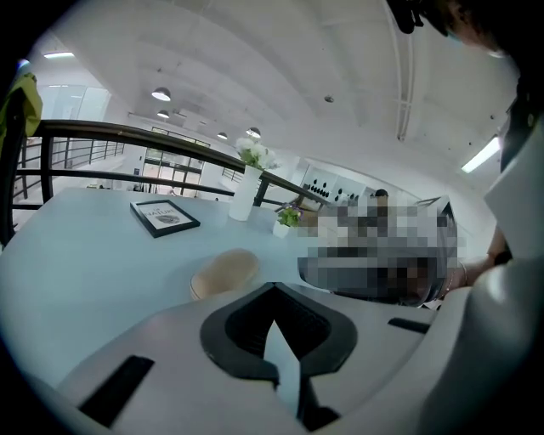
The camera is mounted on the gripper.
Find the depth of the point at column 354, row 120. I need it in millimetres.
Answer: 2626 mm
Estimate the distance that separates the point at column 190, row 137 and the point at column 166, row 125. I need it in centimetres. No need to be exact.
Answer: 121 cm
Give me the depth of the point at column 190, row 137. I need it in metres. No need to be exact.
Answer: 4.63 m
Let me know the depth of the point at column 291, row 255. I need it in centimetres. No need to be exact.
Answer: 46 cm
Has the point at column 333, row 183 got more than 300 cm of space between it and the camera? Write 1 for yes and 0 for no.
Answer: 1
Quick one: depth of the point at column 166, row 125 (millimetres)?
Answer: 3728 mm
